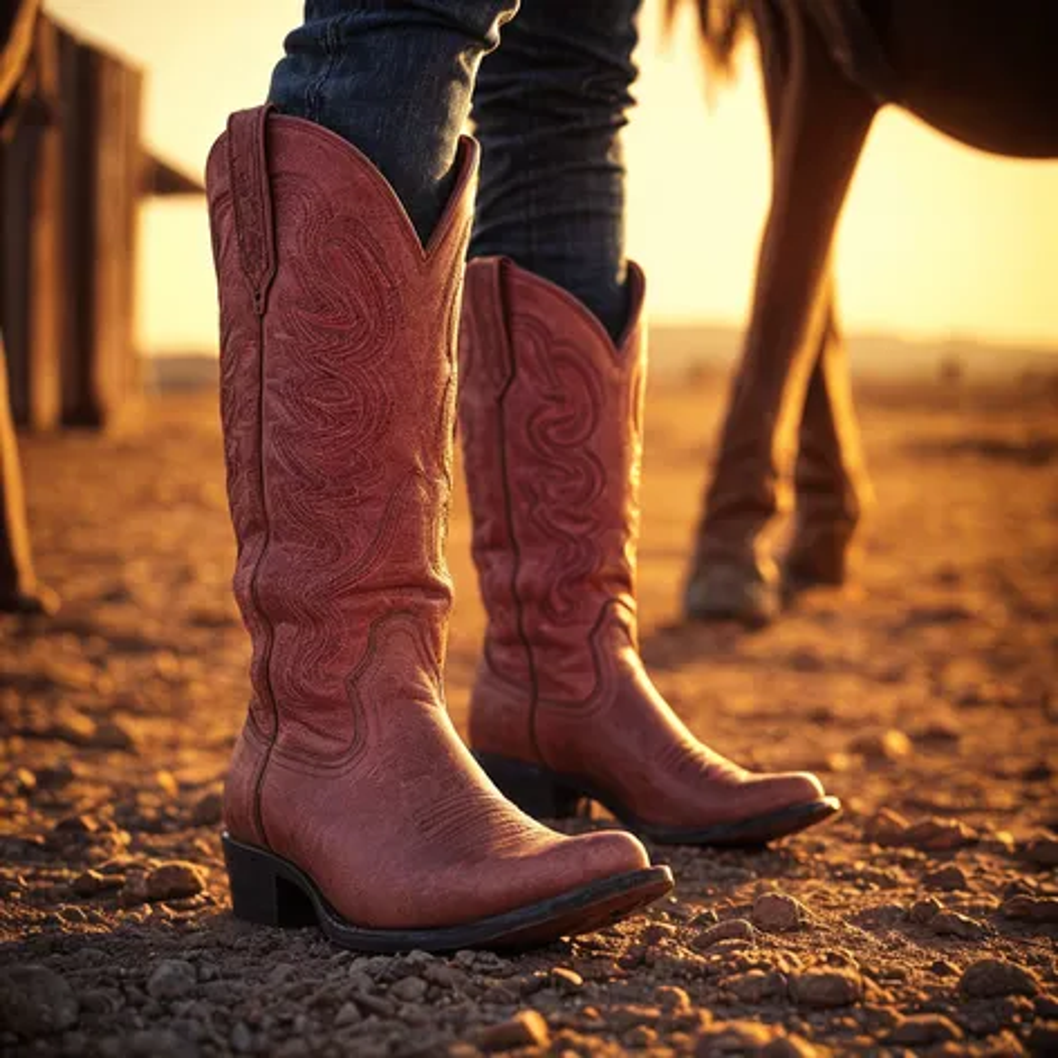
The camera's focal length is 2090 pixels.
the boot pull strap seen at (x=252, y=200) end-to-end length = 11.1 cm
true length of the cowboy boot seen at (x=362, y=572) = 45.7 cm
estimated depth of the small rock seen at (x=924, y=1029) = 100.6 cm
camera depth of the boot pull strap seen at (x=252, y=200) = 113.0 cm
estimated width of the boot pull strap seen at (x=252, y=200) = 2.1 cm
